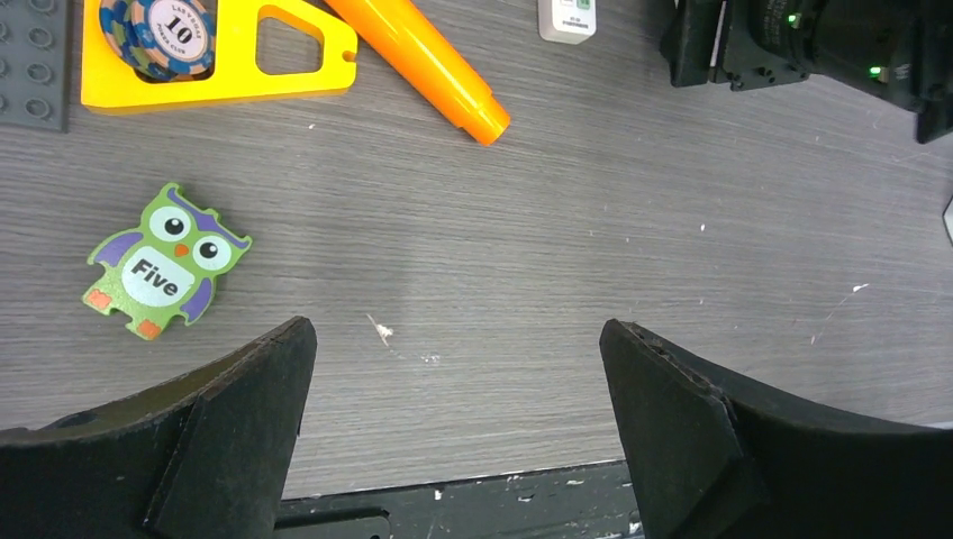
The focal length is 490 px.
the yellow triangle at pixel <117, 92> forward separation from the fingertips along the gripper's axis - 128 mm
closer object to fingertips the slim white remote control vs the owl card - The owl card
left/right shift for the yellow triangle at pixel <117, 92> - Left 166 mm
